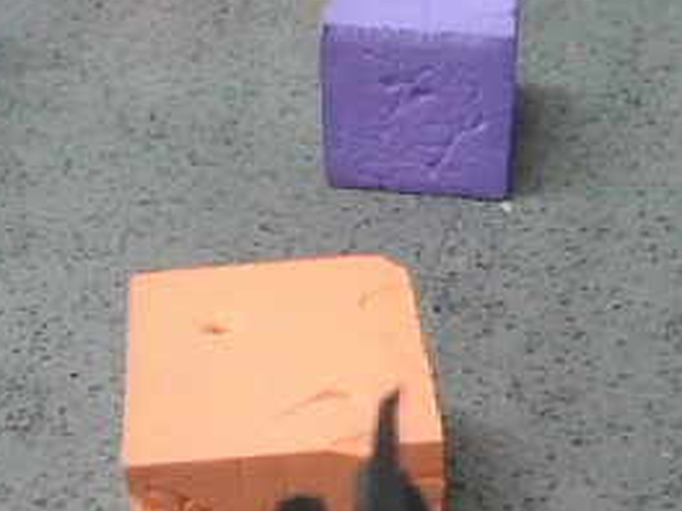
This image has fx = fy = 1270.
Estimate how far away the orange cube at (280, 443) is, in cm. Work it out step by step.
Real span ≈ 6.2 cm
Edges: (126, 468), (441, 419)
Apparent span = √((441 - 126)² + (468 - 419)²) = 319 px
Distance from the camera = focal length · real span / apparent span = 1270 · 6.2 / 319 = 24.7 cm
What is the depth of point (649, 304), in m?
0.369
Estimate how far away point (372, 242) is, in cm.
39.5
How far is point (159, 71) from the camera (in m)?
0.480
